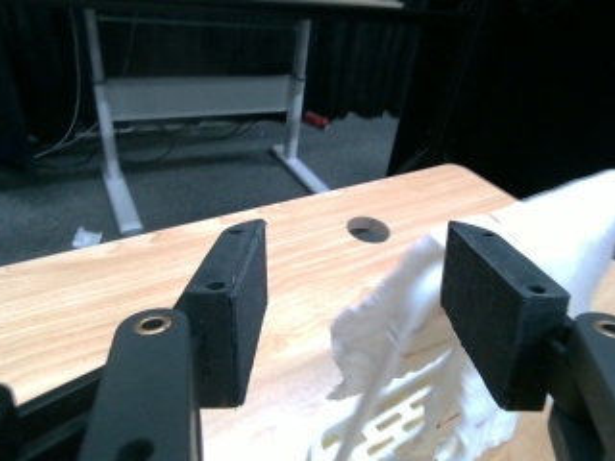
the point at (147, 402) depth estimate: 5 centimeters
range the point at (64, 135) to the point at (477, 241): 200 centimeters
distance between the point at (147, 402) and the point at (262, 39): 205 centimeters
